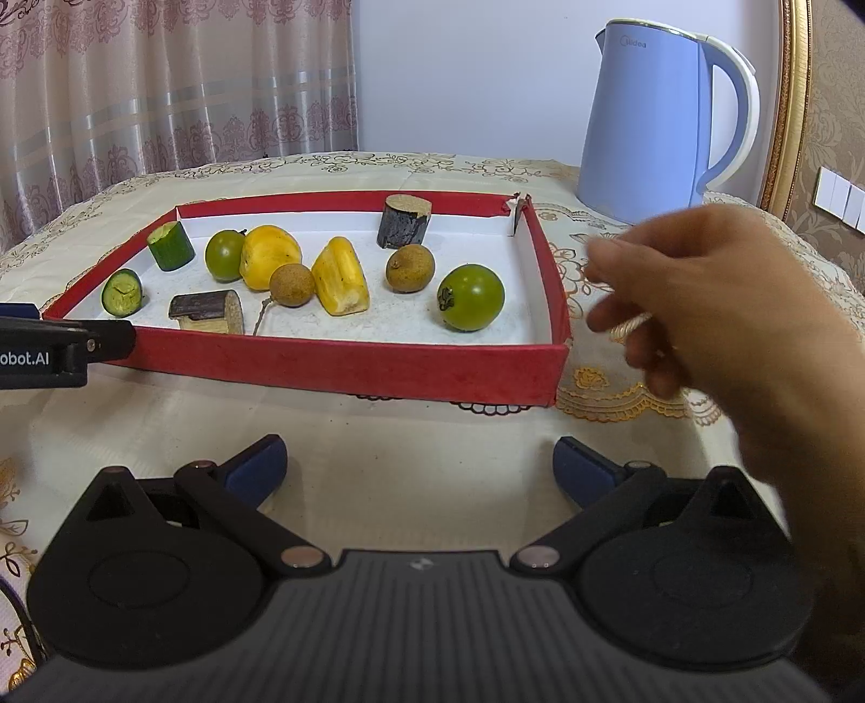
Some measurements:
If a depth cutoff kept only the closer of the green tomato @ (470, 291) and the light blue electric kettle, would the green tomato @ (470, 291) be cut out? no
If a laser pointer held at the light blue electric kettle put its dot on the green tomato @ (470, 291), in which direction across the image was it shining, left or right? left
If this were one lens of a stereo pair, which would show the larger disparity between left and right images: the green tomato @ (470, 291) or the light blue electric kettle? the green tomato
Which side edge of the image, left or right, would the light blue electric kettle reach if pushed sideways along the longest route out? left
